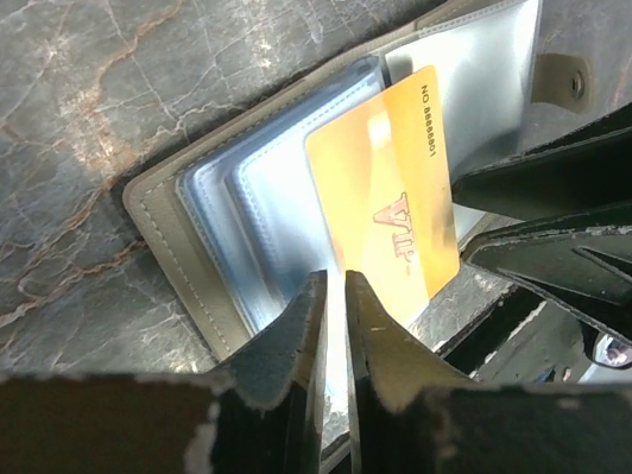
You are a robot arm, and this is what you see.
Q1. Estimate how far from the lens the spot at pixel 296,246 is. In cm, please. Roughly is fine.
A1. 14 centimeters

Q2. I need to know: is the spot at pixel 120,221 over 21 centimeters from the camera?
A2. no

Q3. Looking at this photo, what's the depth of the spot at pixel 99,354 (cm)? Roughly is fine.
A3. 13 centimeters

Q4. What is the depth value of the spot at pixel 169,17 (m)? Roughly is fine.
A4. 0.12 meters

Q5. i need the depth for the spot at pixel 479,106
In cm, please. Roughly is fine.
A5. 19 centimeters

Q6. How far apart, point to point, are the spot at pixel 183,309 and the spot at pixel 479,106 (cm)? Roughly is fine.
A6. 13 centimeters

